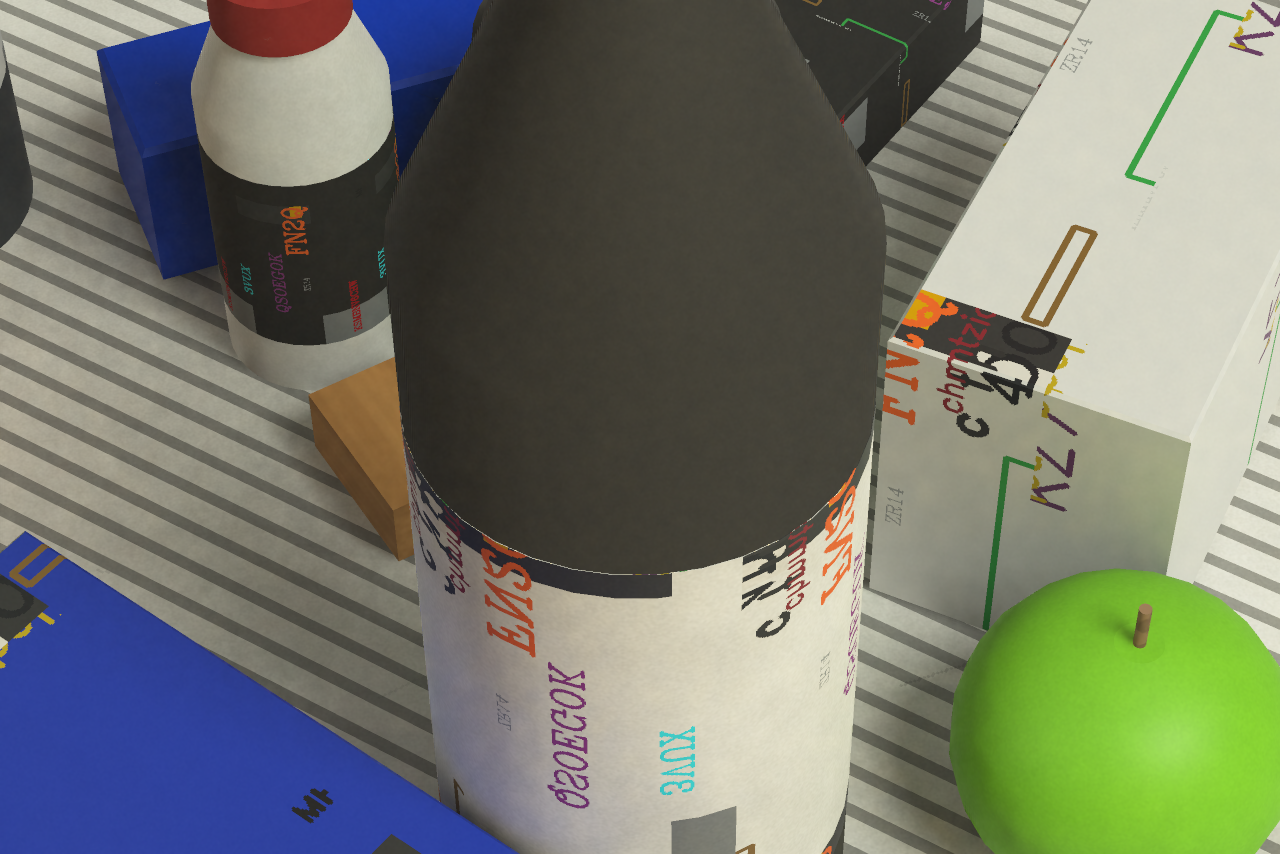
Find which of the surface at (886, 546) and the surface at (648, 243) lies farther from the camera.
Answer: the surface at (886, 546)
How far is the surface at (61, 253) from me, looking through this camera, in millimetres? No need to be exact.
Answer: 720 mm
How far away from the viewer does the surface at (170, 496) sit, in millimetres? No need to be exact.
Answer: 669 mm
